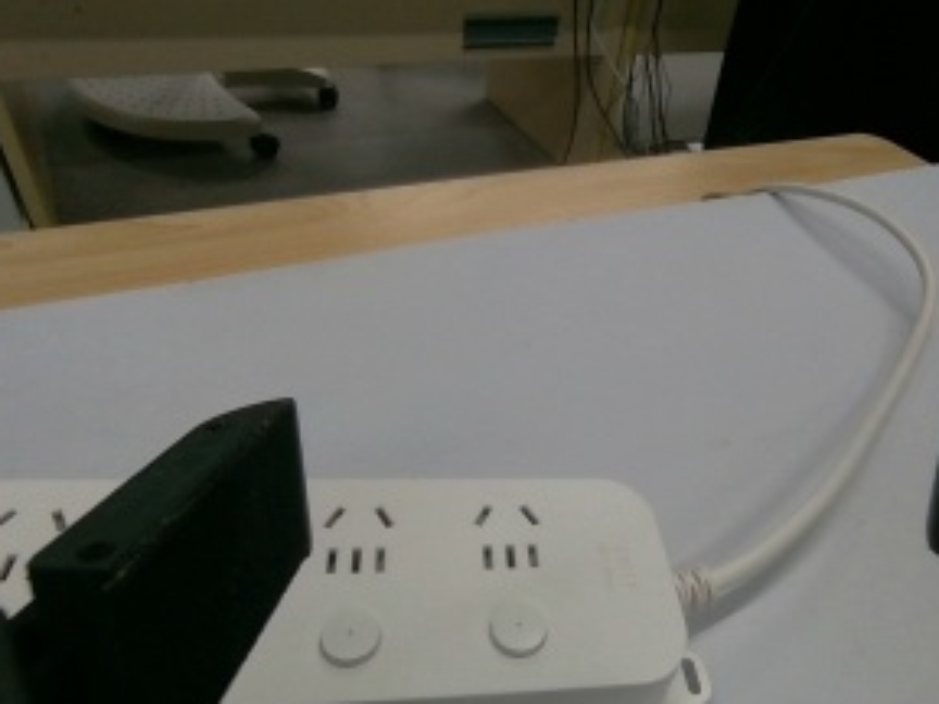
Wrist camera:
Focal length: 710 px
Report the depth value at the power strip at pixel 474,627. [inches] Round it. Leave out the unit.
7

